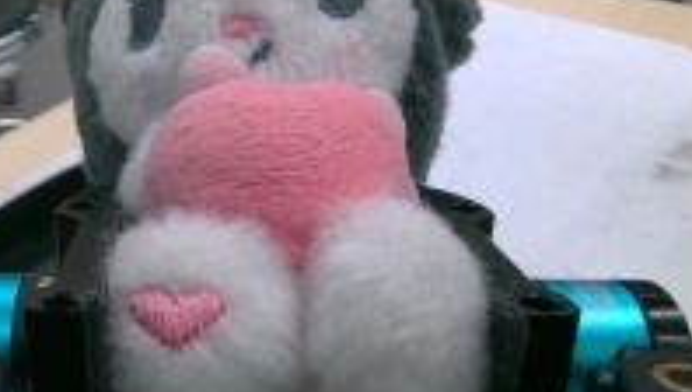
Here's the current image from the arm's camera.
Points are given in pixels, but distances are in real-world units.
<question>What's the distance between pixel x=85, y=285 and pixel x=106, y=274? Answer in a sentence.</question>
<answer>Going straight from pixel x=85, y=285 to pixel x=106, y=274 covers 0.3cm.</answer>
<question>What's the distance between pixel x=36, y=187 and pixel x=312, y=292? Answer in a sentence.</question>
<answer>Going straight from pixel x=36, y=187 to pixel x=312, y=292 covers 33.9cm.</answer>
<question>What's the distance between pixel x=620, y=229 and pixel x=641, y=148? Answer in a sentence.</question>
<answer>Going straight from pixel x=620, y=229 to pixel x=641, y=148 covers 8.1cm.</answer>
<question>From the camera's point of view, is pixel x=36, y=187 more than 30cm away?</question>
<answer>yes</answer>
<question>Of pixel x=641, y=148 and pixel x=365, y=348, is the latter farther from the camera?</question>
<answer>no</answer>
